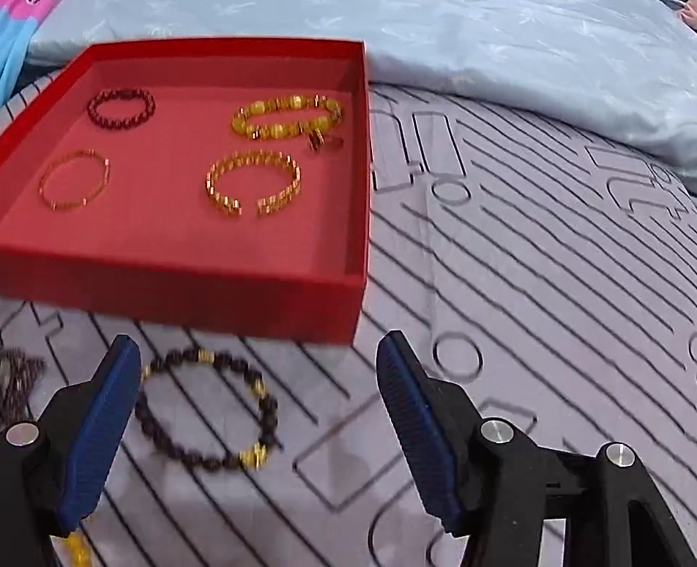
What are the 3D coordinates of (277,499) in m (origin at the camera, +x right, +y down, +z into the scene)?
(-0.025, 0.088, 0.169)

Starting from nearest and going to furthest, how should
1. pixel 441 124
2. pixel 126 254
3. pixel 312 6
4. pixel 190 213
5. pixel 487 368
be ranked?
pixel 487 368 < pixel 126 254 < pixel 190 213 < pixel 441 124 < pixel 312 6

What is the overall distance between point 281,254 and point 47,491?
0.191 m

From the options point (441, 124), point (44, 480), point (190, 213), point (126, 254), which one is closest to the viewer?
point (44, 480)

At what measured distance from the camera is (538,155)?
322mm

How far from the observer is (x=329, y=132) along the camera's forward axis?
1.036 feet

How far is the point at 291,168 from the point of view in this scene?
11.11 inches

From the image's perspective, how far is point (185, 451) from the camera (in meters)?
0.175

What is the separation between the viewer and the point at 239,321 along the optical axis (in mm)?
199

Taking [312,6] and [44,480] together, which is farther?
[312,6]

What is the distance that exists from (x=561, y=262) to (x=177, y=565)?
25.5 cm

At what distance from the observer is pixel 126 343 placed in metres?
0.106

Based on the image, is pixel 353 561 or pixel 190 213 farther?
pixel 190 213

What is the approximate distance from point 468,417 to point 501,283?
168 mm

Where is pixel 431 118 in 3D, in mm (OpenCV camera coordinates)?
(69, -126, 336)

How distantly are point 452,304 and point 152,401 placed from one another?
6.10 inches

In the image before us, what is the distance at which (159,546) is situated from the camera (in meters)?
0.150

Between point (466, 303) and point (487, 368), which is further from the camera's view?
point (466, 303)

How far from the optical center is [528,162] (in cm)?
31.6

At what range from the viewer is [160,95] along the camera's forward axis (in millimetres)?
337

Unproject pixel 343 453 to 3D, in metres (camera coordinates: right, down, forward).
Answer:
(0.000, 0.072, 0.184)

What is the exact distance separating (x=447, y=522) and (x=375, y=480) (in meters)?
0.113

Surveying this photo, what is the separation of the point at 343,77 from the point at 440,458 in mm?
329
